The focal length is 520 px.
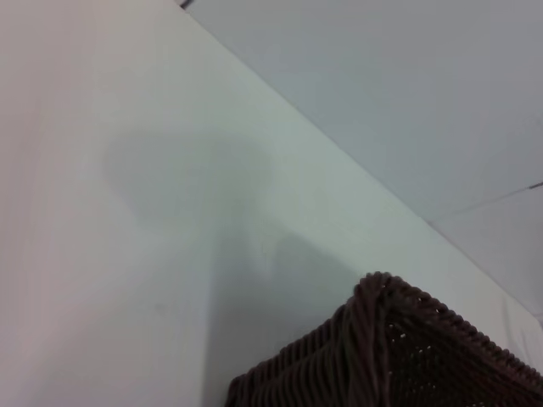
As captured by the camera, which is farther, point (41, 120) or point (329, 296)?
point (329, 296)

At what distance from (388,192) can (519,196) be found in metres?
0.135

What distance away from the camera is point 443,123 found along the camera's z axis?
465 mm

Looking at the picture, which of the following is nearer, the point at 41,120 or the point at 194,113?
the point at 41,120

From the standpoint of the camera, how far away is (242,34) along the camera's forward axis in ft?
1.340

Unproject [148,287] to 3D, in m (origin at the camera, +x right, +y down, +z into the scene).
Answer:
(-0.060, 0.043, 0.268)

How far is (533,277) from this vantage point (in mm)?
678

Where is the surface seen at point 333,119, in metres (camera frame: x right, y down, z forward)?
(0.061, -0.078, 0.471)

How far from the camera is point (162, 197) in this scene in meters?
0.299

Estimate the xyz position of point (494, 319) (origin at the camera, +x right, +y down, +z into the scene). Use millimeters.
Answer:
(278, 138, 635)

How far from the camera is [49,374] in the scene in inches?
8.56

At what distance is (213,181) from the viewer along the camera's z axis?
338mm

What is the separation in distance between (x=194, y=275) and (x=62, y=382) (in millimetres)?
93

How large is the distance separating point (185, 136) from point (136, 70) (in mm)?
50

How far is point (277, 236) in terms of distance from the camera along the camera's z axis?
0.366 metres

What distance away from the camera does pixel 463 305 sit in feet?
1.888

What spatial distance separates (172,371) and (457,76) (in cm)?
31.9

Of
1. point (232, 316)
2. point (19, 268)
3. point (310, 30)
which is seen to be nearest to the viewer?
point (19, 268)

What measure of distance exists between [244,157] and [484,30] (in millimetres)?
201

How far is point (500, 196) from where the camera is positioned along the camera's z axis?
0.546 metres

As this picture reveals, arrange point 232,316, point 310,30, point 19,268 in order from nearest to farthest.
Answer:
point 19,268 < point 232,316 < point 310,30

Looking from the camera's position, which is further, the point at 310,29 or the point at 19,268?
the point at 310,29

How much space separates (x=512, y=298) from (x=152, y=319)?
613 millimetres
